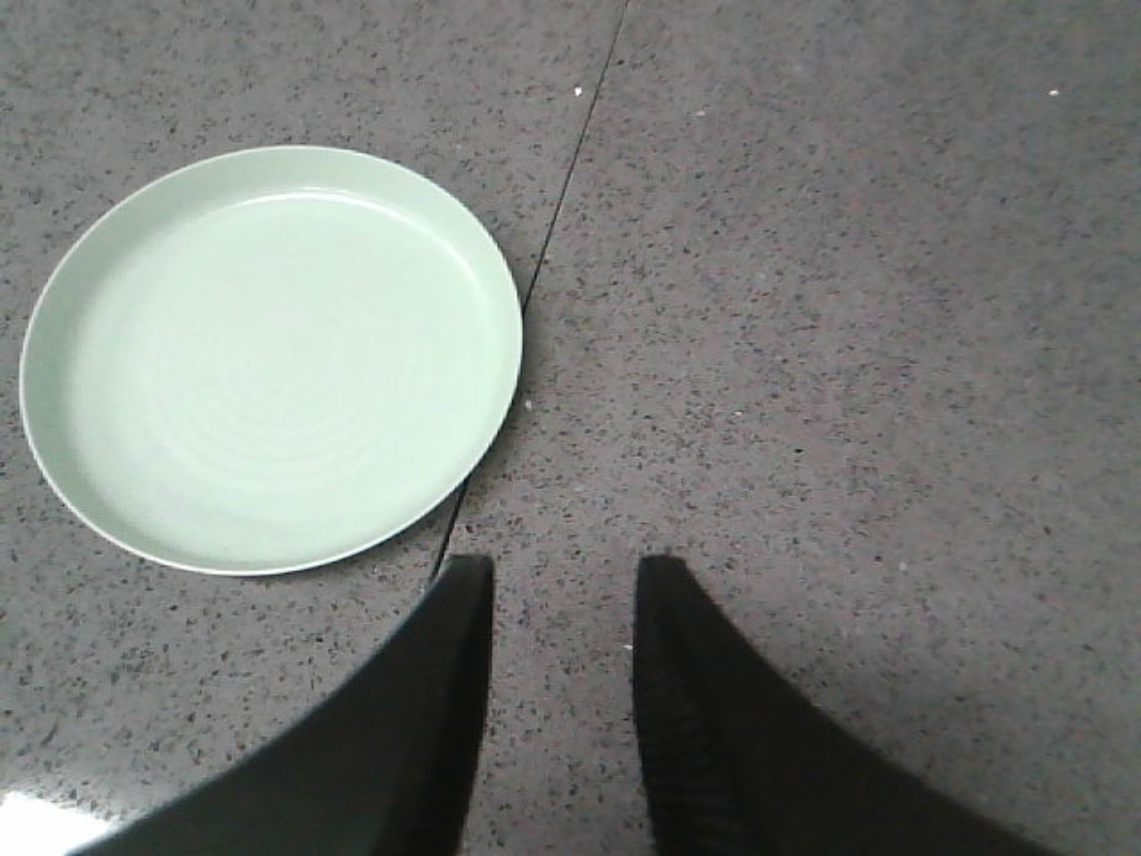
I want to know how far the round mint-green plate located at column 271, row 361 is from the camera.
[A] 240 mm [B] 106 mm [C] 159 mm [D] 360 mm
D

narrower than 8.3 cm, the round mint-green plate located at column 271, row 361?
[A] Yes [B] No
B

